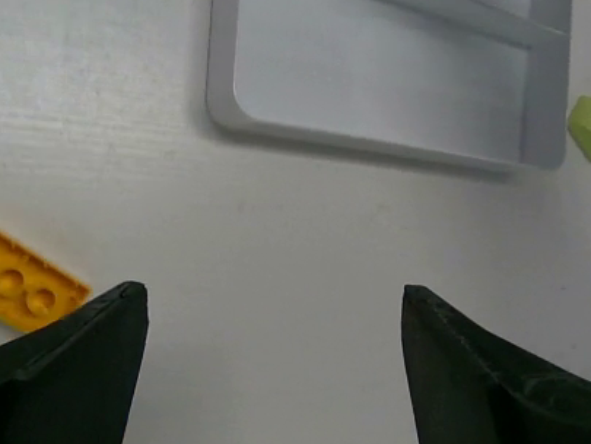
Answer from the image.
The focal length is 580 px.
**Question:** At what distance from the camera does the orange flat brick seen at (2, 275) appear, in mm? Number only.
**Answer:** 254

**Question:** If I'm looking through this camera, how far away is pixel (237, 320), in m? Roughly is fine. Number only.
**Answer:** 0.32

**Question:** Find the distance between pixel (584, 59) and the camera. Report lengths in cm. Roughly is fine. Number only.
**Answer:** 49

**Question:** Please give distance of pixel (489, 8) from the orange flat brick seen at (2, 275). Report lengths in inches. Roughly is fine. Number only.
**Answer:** 14

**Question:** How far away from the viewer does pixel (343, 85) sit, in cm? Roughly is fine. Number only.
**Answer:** 36

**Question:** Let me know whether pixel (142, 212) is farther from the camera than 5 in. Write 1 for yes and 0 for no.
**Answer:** 1

